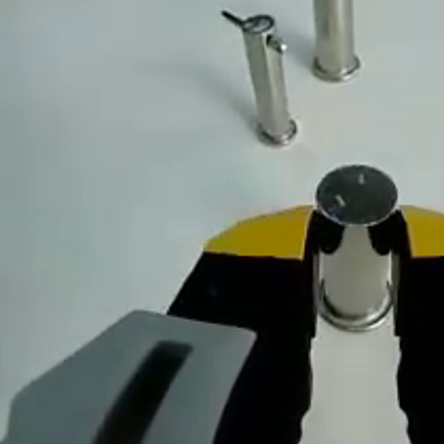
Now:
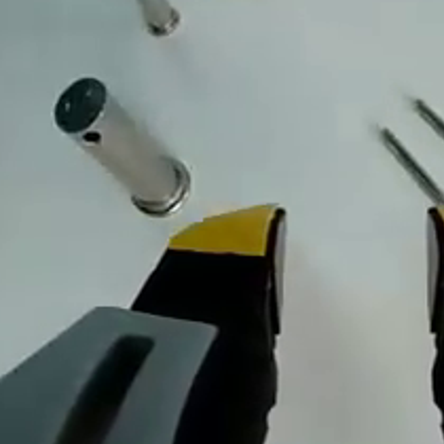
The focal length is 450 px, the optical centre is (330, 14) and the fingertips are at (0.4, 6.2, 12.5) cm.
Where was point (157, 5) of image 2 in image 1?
[278, 112]
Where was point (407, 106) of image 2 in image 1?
out of view
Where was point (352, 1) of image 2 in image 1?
out of view
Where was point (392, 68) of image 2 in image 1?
out of view
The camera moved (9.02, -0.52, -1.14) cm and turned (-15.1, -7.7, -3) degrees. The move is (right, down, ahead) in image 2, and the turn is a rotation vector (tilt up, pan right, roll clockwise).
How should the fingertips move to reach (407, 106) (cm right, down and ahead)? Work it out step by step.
Same point in image 1: out of view, so can't triangulate
Depth ≈ 18.1 cm
Right of the camera = (x - centre x) · depth / focal length = (407 - 330) · 18.1 / 450 = 3.1 cm
Down from the camera = (y - centre y) · depth / focal length = (106 - 14) · 18.1 / 450 = 3.7 cm
Offset = (right, down, depth) - fingertips = (3.1, 3.7, 18.1) - (0.4, 6.2, 12.5) = (2.7, -2.5, 5.6) cm
Between the fingers? no
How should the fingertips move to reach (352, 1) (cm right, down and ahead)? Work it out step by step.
Same point in image 1: out of view, so can't triangulate
Depth ≈ 22.5 cm
Right of the camera = (x - centre x) · depth / focal length = (352 - 330) · 22.5 / 450 = 1.1 cm
Down from the camera = (y - centre y) · depth / focal length = (1 - 14) · 22.5 / 450 = -0.7 cm
Offset = (right, down, depth) - fingertips = (1.1, -0.7, 22.5) - (0.4, 6.2, 12.5) = (0.7, -6.9, 10.0) cm
Between the fingers? no
